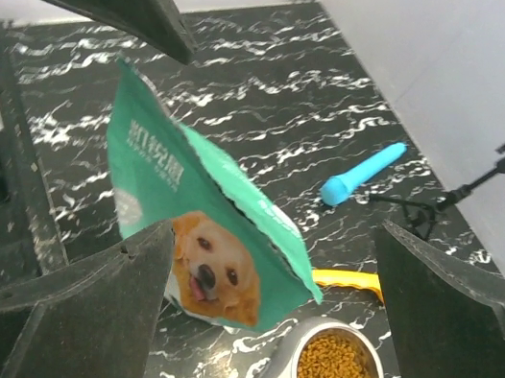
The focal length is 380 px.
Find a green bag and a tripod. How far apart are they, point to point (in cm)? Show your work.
Green bag: at (241, 273), depth ≈ 30.1 cm
Tripod: at (426, 213), depth ≈ 63.5 cm
Gap in the image plane ≈ 28.2 cm
Depth gap = 63.5 - 30.1 = 33.4 cm
Total distance = √(gap in the image plane² + depth gap²) = √(28.2² + 33.4²) = 43.7 cm
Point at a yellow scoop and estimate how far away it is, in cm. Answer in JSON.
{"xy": [344, 278], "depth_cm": 59.7}
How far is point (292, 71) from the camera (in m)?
0.828
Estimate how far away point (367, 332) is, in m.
0.597
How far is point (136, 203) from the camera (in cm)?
34.7
